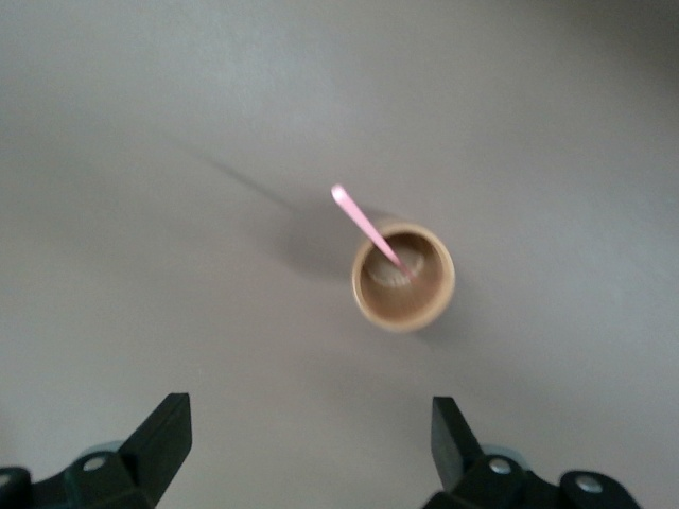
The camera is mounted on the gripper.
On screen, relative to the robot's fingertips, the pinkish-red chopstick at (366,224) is higher.
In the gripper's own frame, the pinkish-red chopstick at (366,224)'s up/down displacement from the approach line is 0.066 metres up.
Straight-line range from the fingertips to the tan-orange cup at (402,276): 0.282 metres.
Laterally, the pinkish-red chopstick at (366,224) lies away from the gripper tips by 0.031 metres right.
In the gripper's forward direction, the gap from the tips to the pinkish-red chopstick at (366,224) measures 0.164 metres.
